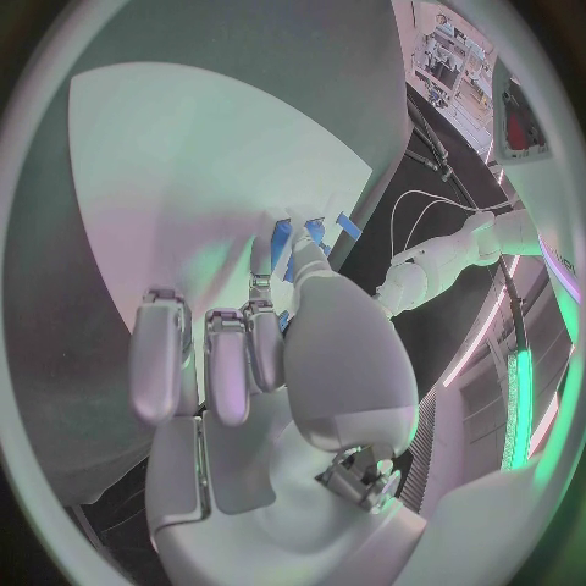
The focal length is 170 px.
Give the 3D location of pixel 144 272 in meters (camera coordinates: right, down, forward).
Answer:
(-0.075, -0.008, 0.068)

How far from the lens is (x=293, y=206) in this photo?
14.5 cm

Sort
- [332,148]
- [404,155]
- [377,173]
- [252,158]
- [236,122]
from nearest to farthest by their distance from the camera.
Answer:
[236,122], [252,158], [332,148], [377,173], [404,155]

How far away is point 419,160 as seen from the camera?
455 mm

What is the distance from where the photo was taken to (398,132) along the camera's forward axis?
0.864ft

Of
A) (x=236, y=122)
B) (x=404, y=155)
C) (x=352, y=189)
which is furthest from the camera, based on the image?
(x=404, y=155)

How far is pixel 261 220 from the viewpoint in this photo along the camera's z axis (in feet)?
0.405

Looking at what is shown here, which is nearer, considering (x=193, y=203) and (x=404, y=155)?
(x=193, y=203)

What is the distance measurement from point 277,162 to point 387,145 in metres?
0.328

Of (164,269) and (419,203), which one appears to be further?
(419,203)

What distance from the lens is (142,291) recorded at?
0.072 m

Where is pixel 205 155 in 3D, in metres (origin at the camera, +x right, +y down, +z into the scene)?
(-0.038, -0.051, 0.061)

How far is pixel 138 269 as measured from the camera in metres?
0.064

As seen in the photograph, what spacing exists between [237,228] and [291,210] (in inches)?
2.19

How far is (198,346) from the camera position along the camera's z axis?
155 millimetres

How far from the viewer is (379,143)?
0.217 metres

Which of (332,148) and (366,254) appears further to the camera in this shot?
(366,254)

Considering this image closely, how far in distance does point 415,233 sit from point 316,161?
695 mm

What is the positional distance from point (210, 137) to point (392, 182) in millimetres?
753

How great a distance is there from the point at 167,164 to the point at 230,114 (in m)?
0.033

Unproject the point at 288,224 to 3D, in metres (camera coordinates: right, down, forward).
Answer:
(0.002, -0.042, 0.124)

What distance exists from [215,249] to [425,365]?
4.134ft

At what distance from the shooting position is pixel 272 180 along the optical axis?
105 millimetres
